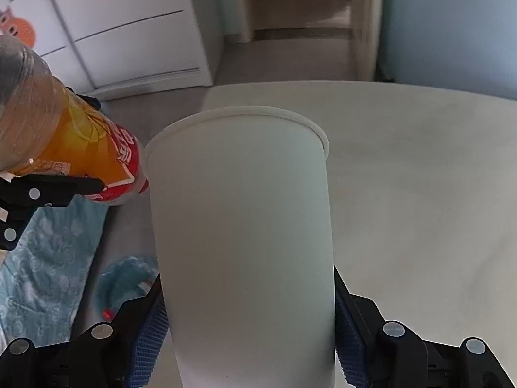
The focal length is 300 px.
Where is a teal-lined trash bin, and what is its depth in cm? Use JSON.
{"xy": [125, 276], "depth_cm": 84.2}
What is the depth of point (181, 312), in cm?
8.4
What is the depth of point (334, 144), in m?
0.326
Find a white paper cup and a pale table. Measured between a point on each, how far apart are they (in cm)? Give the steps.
White paper cup: at (243, 247), depth: about 7.9 cm
Pale table: at (461, 222), depth: about 25.0 cm
Gap across the image: about 22.2 cm
Depth gap = 25.0 - 7.9 = 17.1 cm
Distance = sqrt(gap across the image^2 + depth gap^2) = sqrt(22.2^2 + 17.1^2) = 28.0 cm
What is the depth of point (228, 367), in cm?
7.5
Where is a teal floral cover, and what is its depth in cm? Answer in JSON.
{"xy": [48, 266], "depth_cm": 77.6}
